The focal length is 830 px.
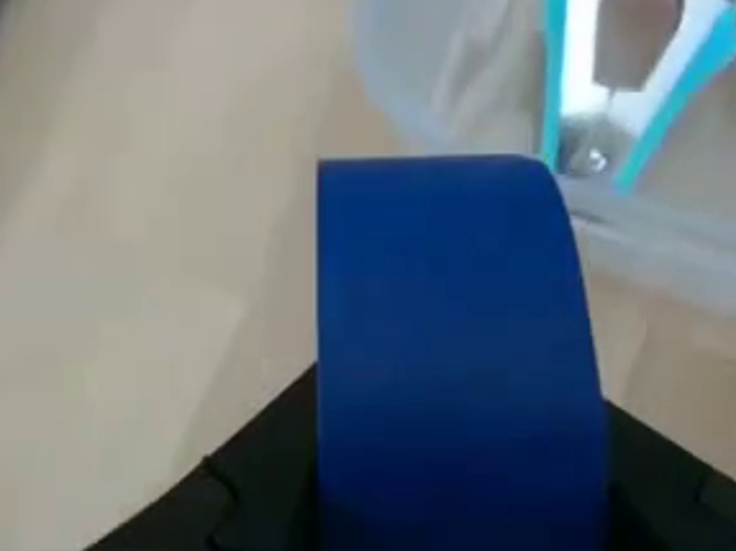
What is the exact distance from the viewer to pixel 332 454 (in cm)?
7.3

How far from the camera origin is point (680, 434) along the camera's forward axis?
196 millimetres

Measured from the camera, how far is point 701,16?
0.187m

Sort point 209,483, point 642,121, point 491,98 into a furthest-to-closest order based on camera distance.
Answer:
1. point 491,98
2. point 642,121
3. point 209,483

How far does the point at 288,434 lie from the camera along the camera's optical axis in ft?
0.269

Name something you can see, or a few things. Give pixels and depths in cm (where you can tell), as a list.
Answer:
- blue tape roll [452, 375]: 7.5 cm
- clear container [729, 260]
- teal staple remover [665, 75]: 18.9 cm
- outer band [350, 429]

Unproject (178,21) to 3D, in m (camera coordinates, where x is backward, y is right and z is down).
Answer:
(-0.224, -0.052, -0.069)

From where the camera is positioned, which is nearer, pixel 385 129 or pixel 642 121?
pixel 642 121

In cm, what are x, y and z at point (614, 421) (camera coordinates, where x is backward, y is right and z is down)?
(-8.7, 2.6, 1.5)

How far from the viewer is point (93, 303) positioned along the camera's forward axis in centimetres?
21.1

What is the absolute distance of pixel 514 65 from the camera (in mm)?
215

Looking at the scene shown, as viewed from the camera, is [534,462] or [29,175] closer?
[534,462]

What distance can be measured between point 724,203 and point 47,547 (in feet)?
0.609

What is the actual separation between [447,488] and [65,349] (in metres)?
0.161

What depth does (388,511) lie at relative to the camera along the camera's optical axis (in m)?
0.073

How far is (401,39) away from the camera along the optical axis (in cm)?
21.8

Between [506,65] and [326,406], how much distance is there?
0.160 meters

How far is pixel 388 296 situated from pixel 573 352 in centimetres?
1.8
